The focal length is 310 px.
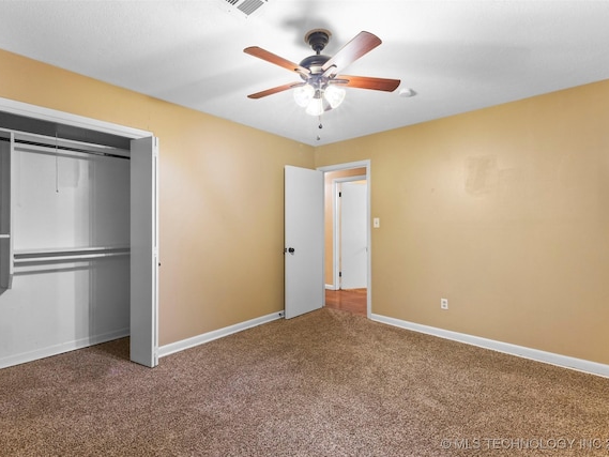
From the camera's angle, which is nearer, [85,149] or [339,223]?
[85,149]

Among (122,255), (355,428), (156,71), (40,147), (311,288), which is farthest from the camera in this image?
(311,288)

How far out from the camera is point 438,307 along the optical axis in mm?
3719

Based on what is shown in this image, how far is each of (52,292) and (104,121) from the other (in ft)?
6.12

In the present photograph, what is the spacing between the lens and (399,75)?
2.63 m

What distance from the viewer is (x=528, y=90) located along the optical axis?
2955mm

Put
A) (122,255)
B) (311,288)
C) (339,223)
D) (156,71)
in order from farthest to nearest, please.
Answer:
1. (339,223)
2. (311,288)
3. (122,255)
4. (156,71)

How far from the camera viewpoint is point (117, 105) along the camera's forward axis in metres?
2.78

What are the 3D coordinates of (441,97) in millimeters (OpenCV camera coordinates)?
(1328, -1270, 3098)

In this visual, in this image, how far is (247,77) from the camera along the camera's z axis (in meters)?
2.61

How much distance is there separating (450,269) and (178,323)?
305 centimetres

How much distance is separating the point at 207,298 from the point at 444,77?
10.4 feet

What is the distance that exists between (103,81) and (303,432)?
10.5ft

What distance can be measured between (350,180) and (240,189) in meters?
2.79

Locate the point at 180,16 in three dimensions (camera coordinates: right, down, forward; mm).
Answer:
(-746, -1268, 1851)

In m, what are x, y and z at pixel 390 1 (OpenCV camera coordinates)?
(0.47, -1.26, 1.76)

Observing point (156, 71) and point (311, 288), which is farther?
point (311, 288)

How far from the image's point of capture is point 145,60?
7.69 ft

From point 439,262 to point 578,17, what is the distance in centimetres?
244

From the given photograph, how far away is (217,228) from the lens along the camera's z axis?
362cm

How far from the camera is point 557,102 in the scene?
9.75 feet

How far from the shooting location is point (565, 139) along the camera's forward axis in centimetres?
294

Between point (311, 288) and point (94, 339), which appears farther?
point (311, 288)
